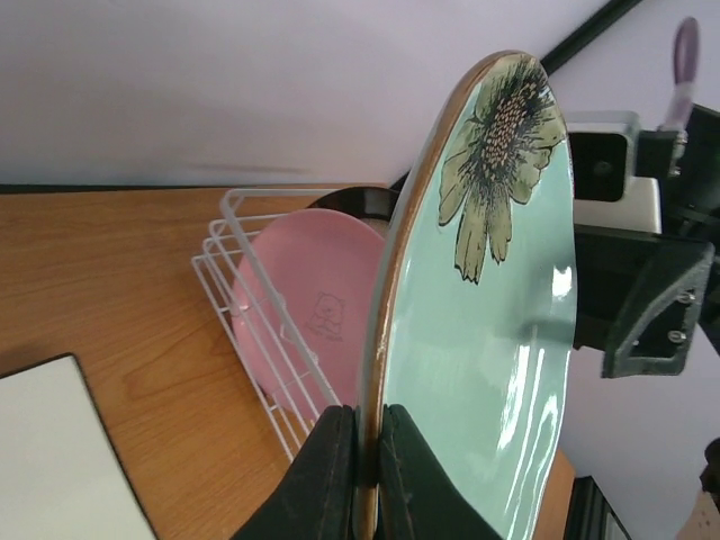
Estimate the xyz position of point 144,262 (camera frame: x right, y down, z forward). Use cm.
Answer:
(-21.1, -0.9, 43.7)

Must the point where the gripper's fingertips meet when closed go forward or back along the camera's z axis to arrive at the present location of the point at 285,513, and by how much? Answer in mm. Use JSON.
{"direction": "back", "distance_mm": 41}

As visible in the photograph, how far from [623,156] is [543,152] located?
0.075 metres

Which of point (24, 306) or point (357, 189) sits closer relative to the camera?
point (24, 306)

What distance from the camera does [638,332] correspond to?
7.47 inches

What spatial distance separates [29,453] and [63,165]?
0.261 meters

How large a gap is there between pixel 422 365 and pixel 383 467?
6.4cm

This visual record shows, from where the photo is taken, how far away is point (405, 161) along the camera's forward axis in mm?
905

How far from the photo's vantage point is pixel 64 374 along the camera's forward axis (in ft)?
1.024

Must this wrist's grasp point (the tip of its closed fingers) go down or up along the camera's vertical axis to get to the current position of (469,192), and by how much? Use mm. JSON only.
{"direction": "up", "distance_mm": 60}

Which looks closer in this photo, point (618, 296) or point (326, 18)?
point (618, 296)

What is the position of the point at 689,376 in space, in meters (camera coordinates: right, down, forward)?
(0.599, 0.189, 0.783)

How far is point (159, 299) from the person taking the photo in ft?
1.401

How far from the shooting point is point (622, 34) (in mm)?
766

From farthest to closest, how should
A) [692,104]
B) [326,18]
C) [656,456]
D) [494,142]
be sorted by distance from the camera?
[656,456] → [326,18] → [692,104] → [494,142]

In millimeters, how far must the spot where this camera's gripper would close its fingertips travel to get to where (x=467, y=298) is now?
72

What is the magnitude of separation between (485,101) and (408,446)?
10.0 centimetres

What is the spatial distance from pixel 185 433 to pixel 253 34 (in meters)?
0.358

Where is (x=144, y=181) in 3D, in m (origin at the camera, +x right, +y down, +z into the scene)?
(-0.241, -0.102, 0.498)

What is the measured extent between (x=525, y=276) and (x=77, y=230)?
0.399 m

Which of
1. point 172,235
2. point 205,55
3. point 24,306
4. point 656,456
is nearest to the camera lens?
point 24,306

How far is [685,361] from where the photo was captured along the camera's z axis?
220mm

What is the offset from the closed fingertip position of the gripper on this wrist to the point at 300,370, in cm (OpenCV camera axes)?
(-5.4, 6.0, 32.4)

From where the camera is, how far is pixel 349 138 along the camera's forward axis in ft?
2.234

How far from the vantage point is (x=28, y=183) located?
406 millimetres

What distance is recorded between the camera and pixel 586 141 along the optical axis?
221 millimetres

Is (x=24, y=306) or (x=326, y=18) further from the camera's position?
(x=326, y=18)
